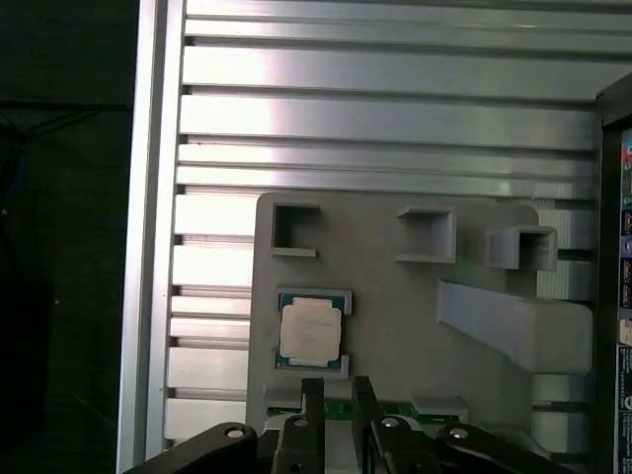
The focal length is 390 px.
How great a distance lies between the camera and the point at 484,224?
0.991ft

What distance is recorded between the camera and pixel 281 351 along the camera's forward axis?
0.285 metres

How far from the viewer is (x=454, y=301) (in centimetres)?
27.0

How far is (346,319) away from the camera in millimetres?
299

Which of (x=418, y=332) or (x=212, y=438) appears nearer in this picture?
(x=212, y=438)

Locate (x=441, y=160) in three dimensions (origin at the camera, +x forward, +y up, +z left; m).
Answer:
(0.310, 0.064, -0.101)

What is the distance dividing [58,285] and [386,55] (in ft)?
3.929

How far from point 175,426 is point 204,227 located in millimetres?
157

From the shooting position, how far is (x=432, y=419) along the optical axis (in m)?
0.276

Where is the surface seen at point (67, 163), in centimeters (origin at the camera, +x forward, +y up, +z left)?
(115.0, 23.0, 73.0)

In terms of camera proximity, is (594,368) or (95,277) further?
(95,277)

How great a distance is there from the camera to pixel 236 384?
0.305m

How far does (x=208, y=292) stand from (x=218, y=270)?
0.020m

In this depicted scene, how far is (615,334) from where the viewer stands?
11.26 inches

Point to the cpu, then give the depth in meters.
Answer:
(311, 332), 0.284 meters

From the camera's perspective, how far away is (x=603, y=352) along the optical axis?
0.287 metres

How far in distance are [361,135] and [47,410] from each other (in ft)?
4.242

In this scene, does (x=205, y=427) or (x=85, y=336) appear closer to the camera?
(x=205, y=427)
